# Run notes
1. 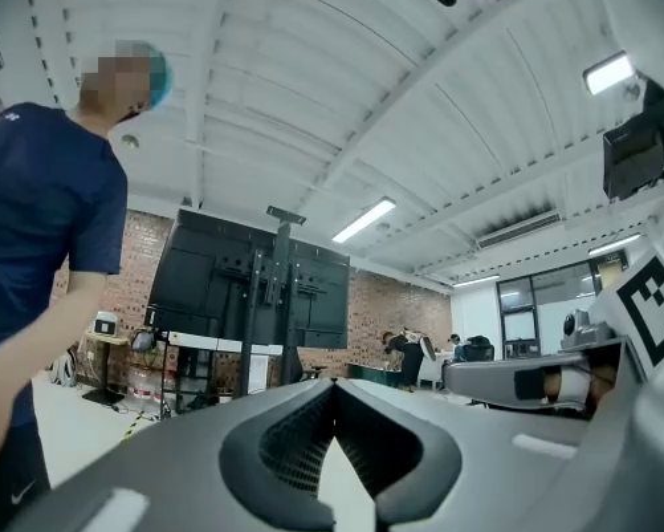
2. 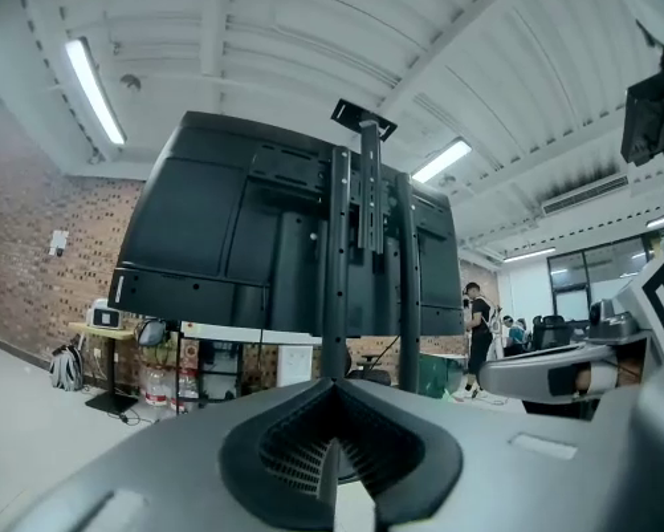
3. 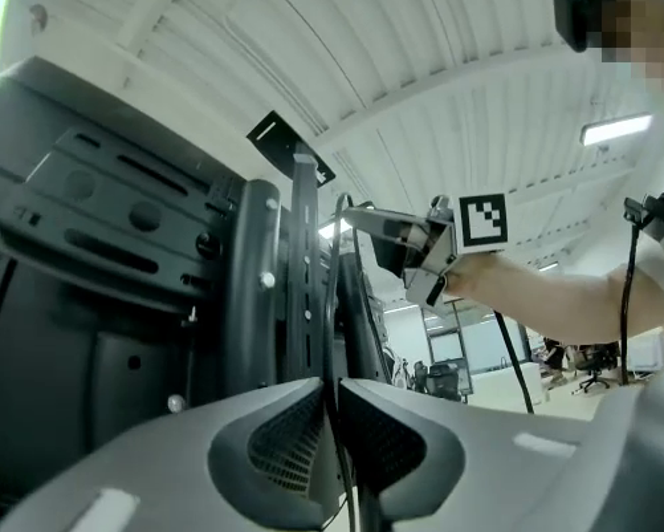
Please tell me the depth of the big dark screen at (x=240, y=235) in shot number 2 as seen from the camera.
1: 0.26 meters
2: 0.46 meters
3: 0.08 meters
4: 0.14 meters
2

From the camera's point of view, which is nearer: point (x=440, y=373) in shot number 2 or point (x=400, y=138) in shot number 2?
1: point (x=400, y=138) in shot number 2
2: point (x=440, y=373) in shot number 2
1

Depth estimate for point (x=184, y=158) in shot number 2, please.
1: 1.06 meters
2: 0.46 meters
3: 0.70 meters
2

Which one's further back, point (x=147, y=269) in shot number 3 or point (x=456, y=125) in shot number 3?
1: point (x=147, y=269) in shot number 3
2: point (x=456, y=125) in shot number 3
2

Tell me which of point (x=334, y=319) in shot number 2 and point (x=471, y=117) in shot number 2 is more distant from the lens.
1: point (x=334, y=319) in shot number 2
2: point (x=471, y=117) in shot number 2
2

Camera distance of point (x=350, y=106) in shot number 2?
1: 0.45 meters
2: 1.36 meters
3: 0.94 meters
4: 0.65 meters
4

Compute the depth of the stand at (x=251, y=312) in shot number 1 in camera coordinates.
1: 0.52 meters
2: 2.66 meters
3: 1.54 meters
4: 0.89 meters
4

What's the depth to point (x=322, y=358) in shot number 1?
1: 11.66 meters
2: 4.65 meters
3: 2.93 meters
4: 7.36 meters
3

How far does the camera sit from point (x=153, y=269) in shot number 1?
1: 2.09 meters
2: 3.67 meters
1

